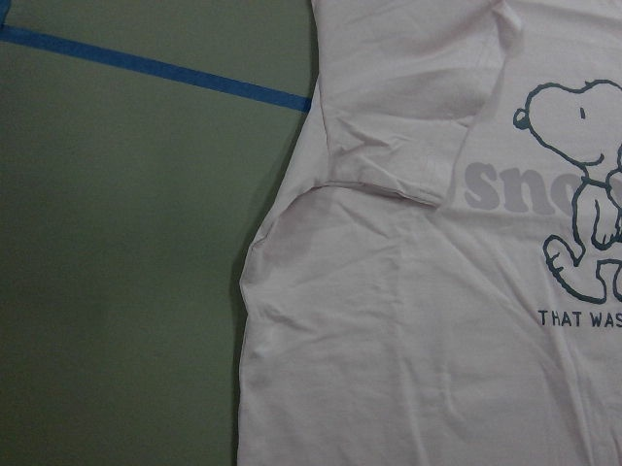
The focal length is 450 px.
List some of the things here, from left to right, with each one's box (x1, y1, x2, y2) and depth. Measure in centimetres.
- blue tape: [0, 25, 311, 112], 26.3 cm
- light pink t-shirt: [238, 0, 622, 466], 29.4 cm

